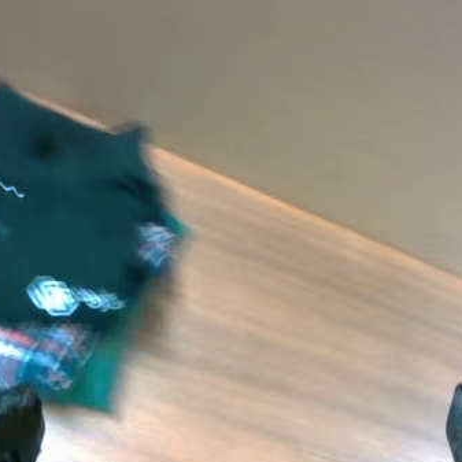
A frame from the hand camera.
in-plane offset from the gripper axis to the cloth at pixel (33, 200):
left 171 millimetres, then down 49 millimetres
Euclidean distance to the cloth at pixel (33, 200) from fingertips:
316 millimetres
